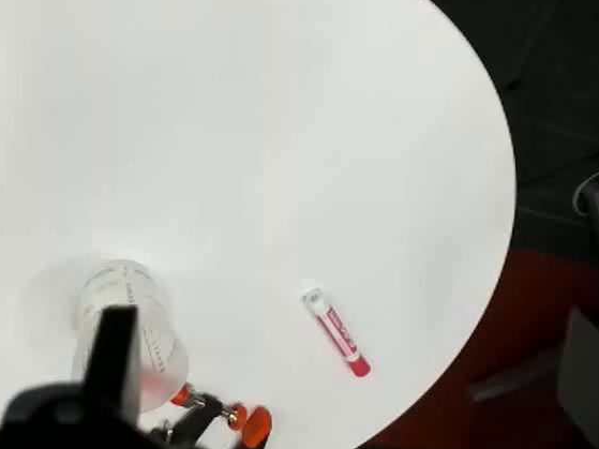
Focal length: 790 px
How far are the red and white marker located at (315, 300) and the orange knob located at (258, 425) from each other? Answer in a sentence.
It comes to 15.0 centimetres.
